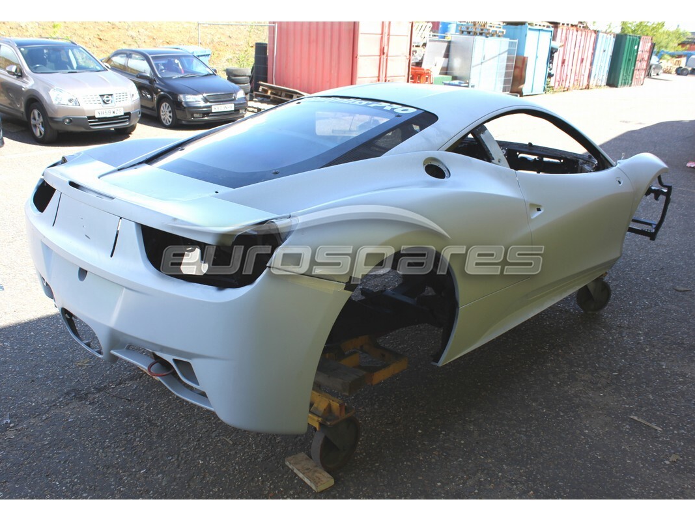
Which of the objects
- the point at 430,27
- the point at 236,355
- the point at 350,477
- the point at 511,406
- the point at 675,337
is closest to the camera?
the point at 236,355

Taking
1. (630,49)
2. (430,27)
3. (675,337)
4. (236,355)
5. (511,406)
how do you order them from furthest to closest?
(630,49) > (430,27) > (675,337) > (511,406) > (236,355)

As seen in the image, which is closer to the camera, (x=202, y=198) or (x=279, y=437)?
(x=202, y=198)

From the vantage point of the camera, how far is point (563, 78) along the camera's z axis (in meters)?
24.0

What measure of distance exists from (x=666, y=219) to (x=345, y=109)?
4943mm

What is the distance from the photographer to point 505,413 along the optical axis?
3.08m

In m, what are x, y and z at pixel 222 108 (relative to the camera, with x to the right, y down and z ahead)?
(-2.36, -2.87, 11.28)

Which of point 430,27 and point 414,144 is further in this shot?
point 430,27

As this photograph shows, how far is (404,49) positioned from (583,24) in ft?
51.8

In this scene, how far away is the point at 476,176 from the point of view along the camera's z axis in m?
2.77

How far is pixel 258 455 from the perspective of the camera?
2.67 m

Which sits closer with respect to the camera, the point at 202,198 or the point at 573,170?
the point at 202,198

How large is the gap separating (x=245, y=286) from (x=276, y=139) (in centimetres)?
112

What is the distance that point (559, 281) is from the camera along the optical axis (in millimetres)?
3348

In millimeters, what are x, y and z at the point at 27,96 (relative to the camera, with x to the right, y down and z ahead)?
(-4908, -2509, 9161)

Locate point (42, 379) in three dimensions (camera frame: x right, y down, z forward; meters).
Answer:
(-1.60, 0.62, 3.14)

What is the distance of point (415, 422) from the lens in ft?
9.72

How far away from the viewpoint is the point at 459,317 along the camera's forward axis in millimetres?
2713

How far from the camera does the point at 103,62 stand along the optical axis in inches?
488

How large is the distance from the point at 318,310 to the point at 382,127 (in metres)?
1.11

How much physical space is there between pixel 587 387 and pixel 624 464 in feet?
2.23

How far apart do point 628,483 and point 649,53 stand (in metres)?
36.5

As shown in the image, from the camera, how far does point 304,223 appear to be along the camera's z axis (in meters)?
2.10
